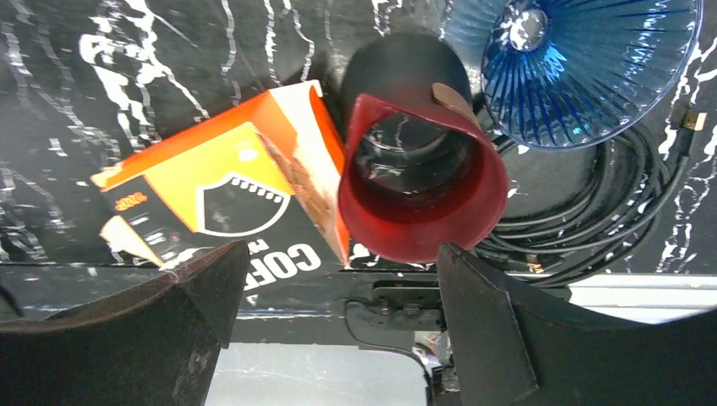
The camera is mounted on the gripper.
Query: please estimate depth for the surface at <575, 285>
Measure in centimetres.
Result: 36.6cm.
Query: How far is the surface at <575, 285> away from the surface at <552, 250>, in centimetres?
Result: 7.5cm.
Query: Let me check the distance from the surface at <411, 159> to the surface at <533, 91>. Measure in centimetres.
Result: 9.7cm.
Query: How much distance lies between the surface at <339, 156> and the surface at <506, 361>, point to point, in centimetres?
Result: 17.9cm.
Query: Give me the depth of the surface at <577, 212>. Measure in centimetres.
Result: 31.2cm.
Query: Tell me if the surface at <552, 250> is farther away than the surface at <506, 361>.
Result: Yes.
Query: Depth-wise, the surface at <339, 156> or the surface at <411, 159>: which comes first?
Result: The surface at <339, 156>.
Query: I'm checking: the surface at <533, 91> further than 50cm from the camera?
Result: No.
